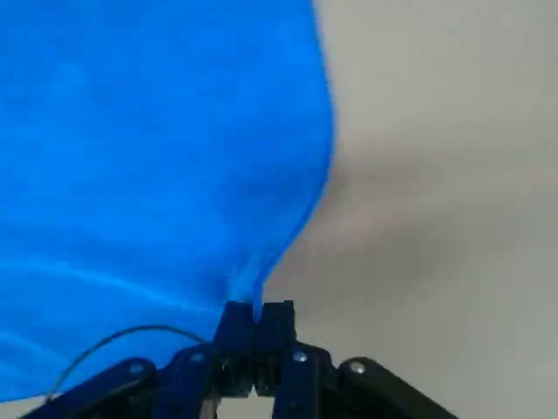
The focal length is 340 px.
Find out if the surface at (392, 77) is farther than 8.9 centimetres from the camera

Yes

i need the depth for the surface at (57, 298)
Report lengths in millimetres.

I'd estimate 260 millimetres.

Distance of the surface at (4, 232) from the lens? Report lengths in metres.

Maybe 0.245 metres.

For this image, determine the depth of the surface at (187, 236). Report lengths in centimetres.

I'd say 24.3 centimetres.

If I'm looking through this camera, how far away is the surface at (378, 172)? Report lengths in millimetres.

About 228 millimetres.

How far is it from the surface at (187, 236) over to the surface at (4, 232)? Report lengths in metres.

Around 0.136 metres.

